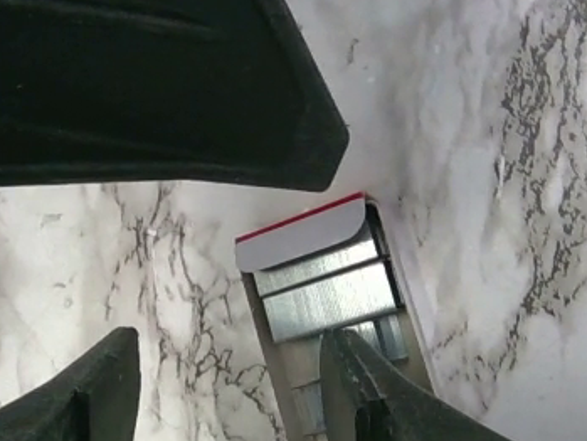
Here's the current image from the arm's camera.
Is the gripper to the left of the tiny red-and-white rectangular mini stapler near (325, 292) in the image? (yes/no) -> Yes.
